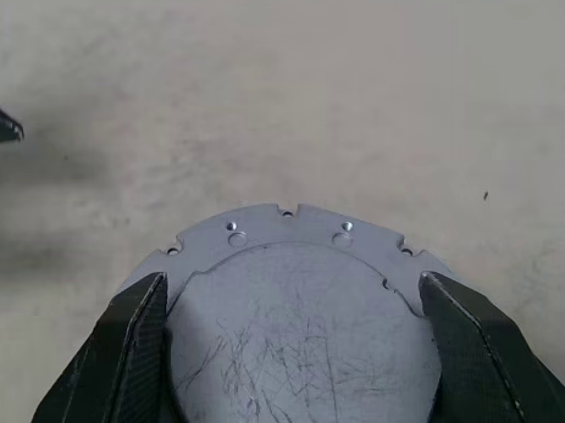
* **depth to the dark grey notched lid at pixel 297,340:** 0.097 m
* **direct distance the dark grey notched lid at pixel 297,340–the surface at 244,233:** 0.032 m
* **the surface at 244,233 distance from viewpoint:** 0.119 m
